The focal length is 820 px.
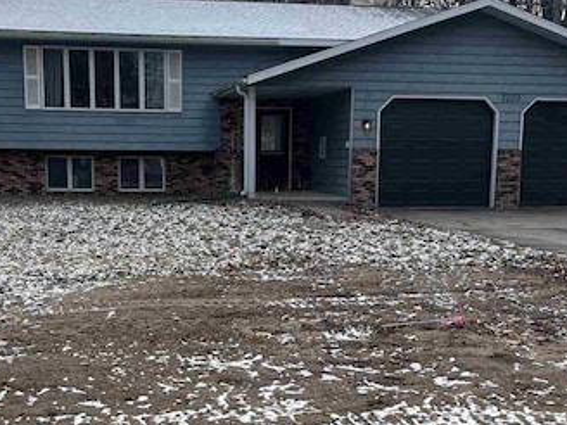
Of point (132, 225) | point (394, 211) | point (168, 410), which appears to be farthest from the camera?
point (394, 211)

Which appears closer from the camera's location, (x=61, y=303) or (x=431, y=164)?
(x=61, y=303)

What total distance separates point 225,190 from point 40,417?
1452 centimetres

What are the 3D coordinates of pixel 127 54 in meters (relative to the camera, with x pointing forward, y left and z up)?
(17.71, 3.38, 3.40)

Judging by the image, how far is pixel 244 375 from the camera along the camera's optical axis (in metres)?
4.35

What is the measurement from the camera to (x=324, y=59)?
1504 cm

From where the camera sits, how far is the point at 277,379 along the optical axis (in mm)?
4300

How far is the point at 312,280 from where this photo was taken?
7198mm

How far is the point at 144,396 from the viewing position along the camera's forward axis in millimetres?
3948

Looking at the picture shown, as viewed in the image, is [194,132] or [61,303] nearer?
[61,303]

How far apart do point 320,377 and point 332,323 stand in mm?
1222

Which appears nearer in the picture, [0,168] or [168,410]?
[168,410]

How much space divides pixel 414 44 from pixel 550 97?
2925 millimetres

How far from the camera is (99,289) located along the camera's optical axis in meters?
6.60

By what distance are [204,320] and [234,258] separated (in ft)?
9.06

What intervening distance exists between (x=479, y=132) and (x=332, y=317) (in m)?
11.1

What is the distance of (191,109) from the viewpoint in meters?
18.0

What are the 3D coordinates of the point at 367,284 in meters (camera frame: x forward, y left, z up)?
(7.05, -0.72, -0.62)

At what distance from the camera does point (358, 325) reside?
5.52 metres

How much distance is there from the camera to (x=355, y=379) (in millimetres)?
4331

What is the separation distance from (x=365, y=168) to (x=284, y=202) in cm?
169

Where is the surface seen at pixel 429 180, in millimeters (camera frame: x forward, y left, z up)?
(15887, -2772, 594)

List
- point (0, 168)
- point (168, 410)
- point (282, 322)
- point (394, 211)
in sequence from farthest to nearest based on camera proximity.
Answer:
1. point (0, 168)
2. point (394, 211)
3. point (282, 322)
4. point (168, 410)
